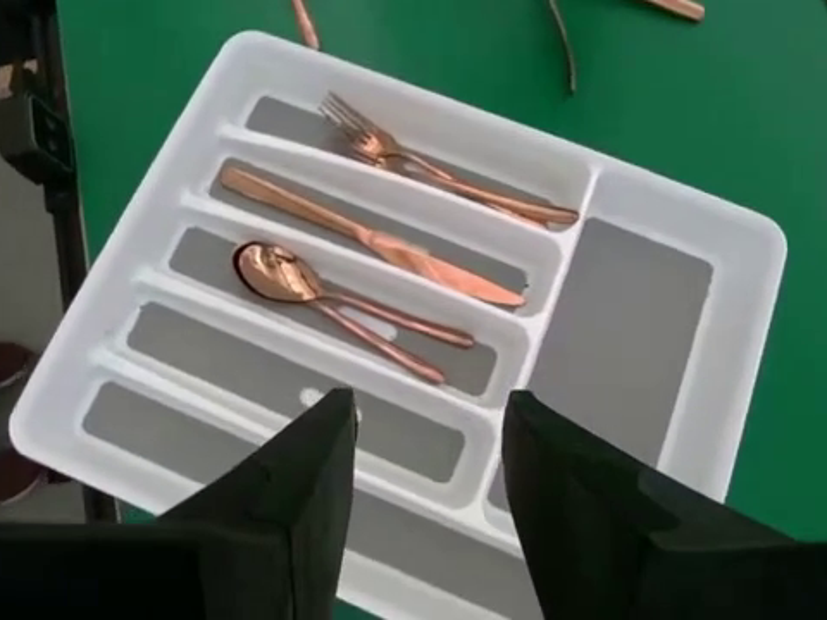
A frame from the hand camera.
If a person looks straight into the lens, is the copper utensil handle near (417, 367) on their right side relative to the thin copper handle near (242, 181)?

no

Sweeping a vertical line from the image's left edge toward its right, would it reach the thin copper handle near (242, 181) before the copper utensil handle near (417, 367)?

yes

